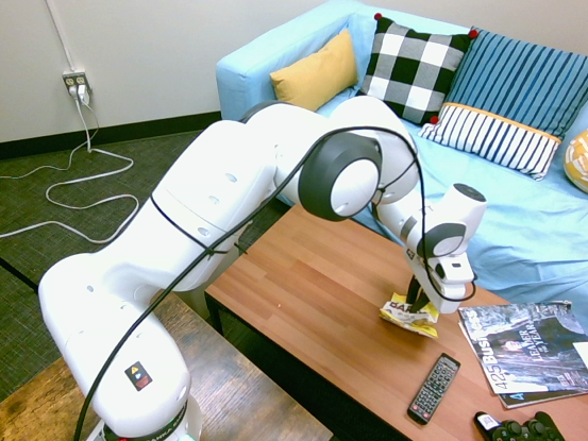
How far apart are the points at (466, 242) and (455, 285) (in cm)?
8.9
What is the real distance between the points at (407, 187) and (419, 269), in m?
0.42
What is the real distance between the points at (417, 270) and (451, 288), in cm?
12.2
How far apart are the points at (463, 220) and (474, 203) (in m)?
0.04
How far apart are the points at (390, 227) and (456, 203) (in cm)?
12.8
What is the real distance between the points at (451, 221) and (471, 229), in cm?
7.4
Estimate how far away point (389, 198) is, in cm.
59.4
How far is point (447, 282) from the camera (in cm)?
82.3
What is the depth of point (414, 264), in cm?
96.3
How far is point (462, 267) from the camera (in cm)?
83.7
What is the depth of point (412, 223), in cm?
77.4
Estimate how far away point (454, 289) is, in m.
0.83
